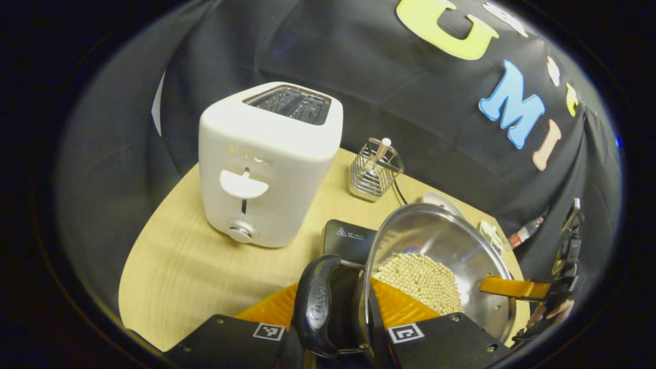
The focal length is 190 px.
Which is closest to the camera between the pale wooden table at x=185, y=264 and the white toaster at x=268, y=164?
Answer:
the white toaster
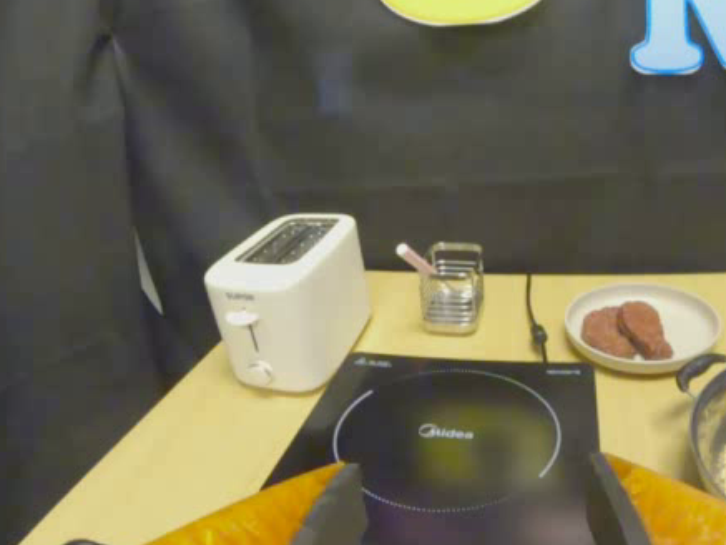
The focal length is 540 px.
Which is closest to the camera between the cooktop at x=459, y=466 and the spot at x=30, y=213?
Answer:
the cooktop at x=459, y=466
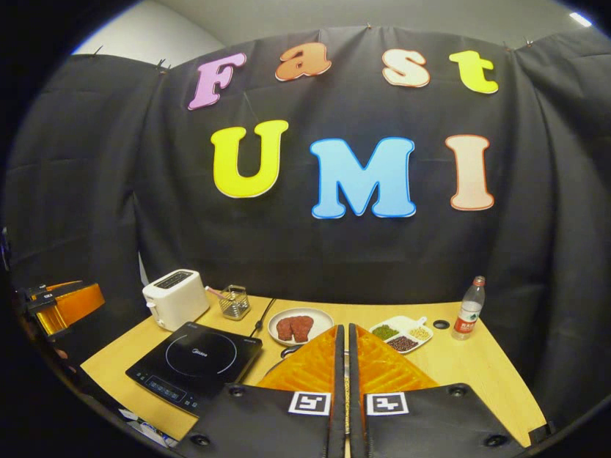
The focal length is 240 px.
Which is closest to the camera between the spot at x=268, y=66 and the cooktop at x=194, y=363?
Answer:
the cooktop at x=194, y=363
